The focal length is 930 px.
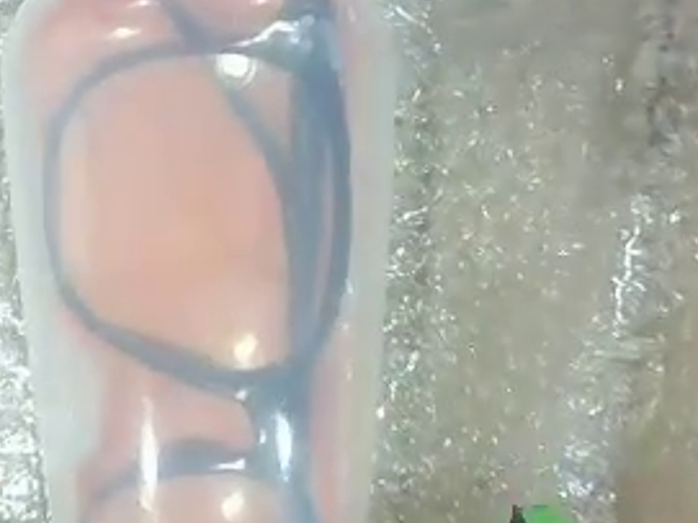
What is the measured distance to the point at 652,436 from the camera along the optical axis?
7.42 inches

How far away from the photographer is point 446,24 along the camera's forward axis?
0.546ft

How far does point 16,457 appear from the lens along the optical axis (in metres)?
0.18

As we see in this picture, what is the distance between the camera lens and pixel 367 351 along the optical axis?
178mm

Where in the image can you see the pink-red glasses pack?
(202, 356)

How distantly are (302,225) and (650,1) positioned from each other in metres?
0.08

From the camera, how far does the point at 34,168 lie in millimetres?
147

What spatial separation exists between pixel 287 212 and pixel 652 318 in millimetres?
84

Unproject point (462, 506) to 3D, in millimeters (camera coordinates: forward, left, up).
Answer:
(200, -26, -54)

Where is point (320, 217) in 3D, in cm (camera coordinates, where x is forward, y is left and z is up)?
(15.2, 0.5, 0.7)

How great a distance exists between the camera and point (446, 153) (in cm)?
17.5

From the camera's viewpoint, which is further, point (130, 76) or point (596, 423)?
point (596, 423)

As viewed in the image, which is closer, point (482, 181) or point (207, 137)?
point (207, 137)

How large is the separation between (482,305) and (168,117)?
3.02 inches

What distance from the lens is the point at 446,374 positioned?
189 millimetres

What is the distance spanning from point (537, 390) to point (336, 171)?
0.232 ft

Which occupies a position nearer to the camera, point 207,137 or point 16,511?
point 207,137

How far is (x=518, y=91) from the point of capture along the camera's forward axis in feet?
0.57
